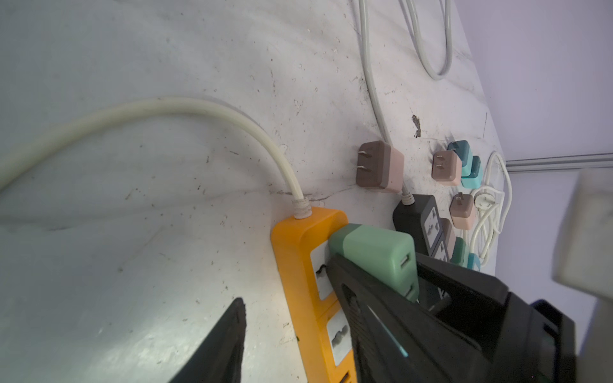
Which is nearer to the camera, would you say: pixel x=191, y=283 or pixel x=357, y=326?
pixel x=357, y=326
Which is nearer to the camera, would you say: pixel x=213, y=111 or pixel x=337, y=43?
pixel x=213, y=111
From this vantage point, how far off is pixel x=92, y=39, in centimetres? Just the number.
9.7
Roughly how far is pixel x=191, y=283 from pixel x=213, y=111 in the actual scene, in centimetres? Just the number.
9.4
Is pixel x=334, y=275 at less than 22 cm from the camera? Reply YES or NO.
YES
